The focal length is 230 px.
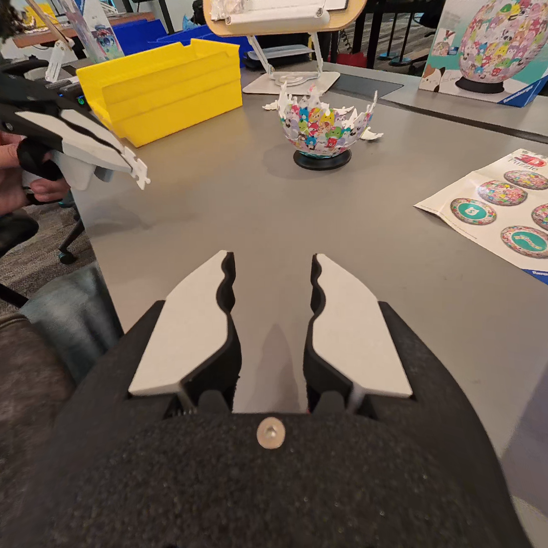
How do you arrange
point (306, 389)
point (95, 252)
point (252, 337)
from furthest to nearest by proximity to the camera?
point (95, 252) > point (252, 337) > point (306, 389)

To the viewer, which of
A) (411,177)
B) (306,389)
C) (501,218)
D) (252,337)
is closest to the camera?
(306,389)

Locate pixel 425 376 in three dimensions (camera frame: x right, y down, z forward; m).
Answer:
(0.043, 0.029, 0.065)

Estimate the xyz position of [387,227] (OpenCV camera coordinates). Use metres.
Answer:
(0.130, -0.053, 0.263)

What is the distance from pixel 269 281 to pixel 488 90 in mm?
552

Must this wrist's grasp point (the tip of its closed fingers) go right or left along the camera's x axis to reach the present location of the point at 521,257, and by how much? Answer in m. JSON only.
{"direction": "right", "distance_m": 0.237}

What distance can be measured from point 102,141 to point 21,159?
0.071 meters

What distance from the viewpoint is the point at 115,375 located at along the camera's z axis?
0.064 metres

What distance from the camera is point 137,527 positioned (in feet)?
0.123

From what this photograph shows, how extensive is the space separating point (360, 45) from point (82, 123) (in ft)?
10.823

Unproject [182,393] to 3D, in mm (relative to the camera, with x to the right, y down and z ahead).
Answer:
(-24, 32, 61)

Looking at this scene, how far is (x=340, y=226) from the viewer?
272mm

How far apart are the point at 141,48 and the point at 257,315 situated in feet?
5.827

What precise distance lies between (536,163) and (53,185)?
1.991 feet

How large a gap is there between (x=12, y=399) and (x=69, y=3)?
1184mm

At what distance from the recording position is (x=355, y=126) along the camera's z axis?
29.0 cm

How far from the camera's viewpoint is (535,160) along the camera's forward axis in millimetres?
306

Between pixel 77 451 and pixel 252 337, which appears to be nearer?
pixel 77 451

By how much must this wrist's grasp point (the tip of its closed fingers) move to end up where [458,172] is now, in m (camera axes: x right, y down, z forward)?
(0.249, -0.126, 0.166)

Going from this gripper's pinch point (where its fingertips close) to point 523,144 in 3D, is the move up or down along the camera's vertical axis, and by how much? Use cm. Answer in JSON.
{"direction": "up", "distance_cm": 17.7}

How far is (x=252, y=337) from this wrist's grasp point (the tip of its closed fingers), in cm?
8.9

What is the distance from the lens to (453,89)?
17.86 inches

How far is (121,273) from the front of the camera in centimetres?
26.3

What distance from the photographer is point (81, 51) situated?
1.487 meters

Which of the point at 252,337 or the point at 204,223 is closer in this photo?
the point at 252,337

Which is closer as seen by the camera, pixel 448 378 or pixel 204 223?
pixel 448 378

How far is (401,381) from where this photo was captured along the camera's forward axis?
0.209ft
